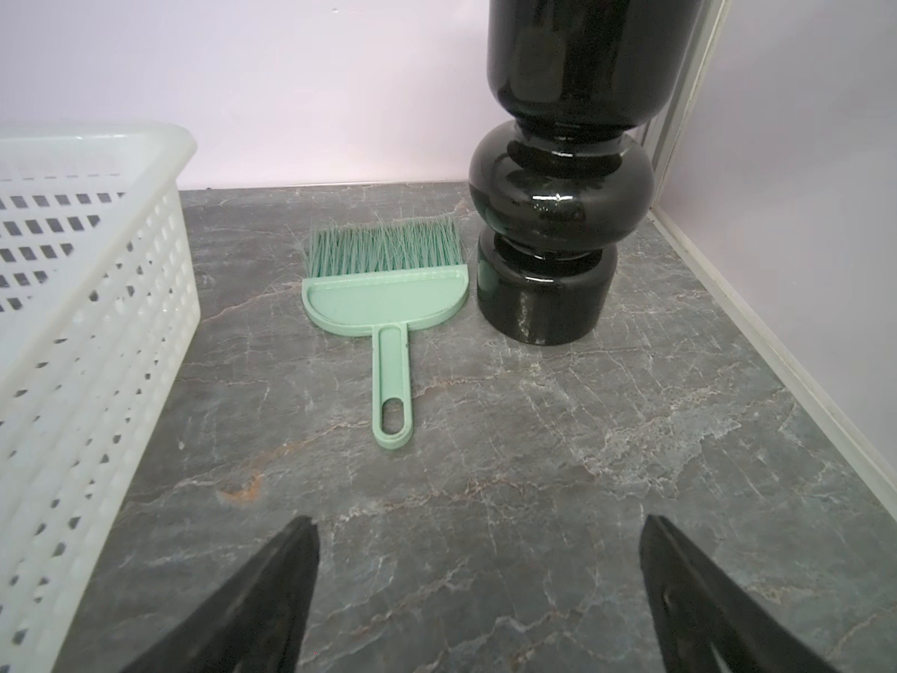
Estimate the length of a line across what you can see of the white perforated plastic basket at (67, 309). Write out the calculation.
Real size ≈ 21.6 cm
Opposite edges: (66, 128), (66, 630)
Apparent size = 630 - 128 = 502 px
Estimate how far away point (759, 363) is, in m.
0.243
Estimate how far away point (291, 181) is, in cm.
41.0
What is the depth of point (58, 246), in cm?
22.2
